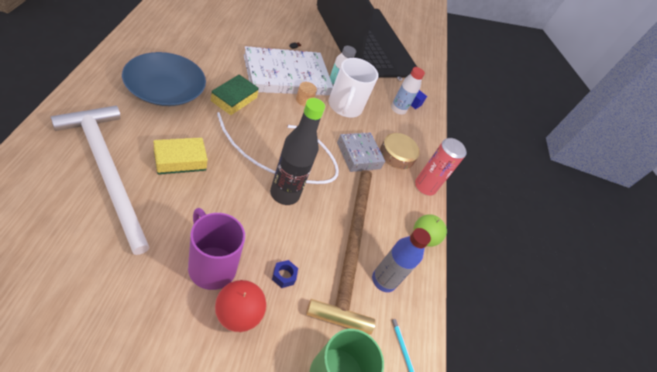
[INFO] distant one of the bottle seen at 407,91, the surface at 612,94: surface at 612,94
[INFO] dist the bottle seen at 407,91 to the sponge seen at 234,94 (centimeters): 41
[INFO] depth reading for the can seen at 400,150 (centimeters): 96
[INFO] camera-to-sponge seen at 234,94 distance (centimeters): 93
